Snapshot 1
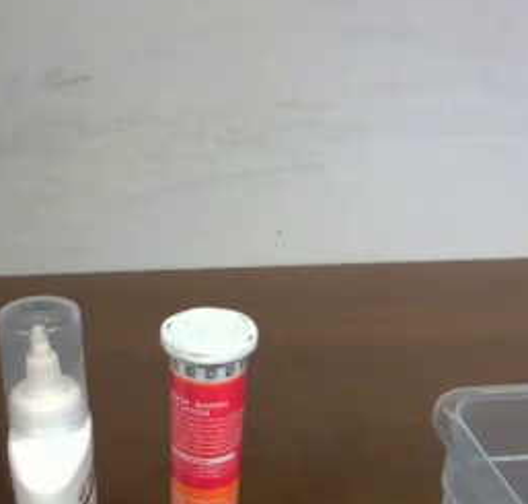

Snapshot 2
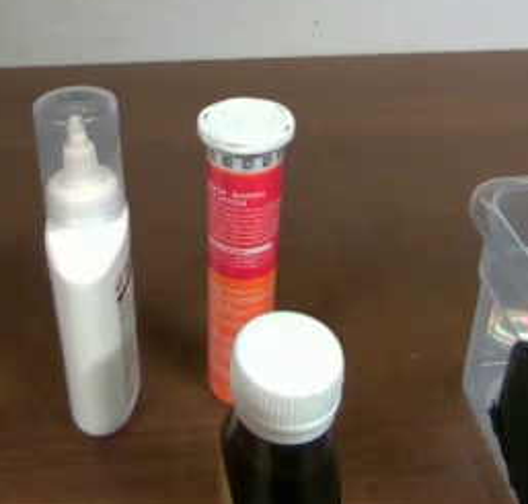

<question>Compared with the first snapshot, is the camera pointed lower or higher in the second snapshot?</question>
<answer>lower</answer>
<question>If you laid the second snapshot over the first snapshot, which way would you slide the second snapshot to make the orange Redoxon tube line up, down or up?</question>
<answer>down</answer>
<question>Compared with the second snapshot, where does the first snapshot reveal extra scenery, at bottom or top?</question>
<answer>top</answer>
